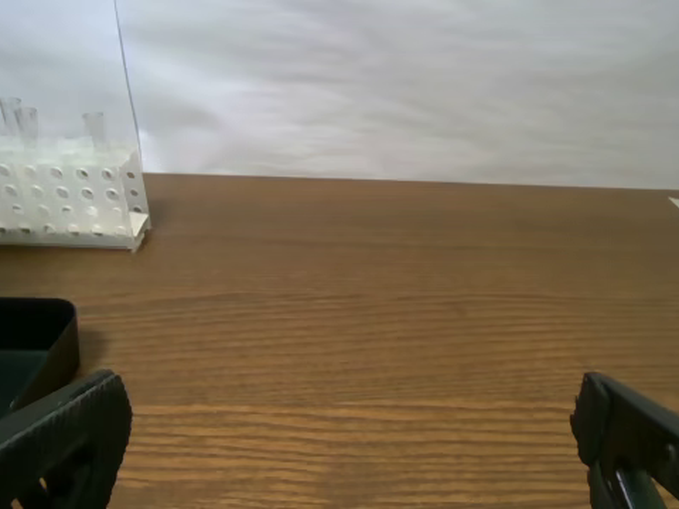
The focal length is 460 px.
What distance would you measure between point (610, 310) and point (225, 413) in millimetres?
348

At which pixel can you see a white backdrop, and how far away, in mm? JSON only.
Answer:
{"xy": [466, 85], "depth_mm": 577}

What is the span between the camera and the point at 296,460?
275mm

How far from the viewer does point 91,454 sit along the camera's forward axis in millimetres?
89

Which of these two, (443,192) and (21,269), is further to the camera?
(443,192)

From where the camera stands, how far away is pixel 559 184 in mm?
660

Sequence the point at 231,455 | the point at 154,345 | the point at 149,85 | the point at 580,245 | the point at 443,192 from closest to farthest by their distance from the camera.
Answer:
the point at 231,455 → the point at 154,345 → the point at 580,245 → the point at 149,85 → the point at 443,192

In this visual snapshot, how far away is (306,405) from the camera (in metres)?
0.310

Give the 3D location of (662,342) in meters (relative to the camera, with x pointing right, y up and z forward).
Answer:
(0.274, -0.075, 0.383)

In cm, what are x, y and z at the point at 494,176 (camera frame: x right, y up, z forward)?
(21.8, 11.0, 64.7)

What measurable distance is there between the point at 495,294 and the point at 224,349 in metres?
0.249

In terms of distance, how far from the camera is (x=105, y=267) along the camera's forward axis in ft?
1.422

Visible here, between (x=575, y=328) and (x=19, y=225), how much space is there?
1.709 ft

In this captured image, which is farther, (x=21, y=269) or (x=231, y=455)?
(x=21, y=269)

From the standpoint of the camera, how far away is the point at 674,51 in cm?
56.4

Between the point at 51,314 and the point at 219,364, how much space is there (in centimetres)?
12.0

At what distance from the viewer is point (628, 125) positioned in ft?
2.019

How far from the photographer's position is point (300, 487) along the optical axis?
0.260 metres
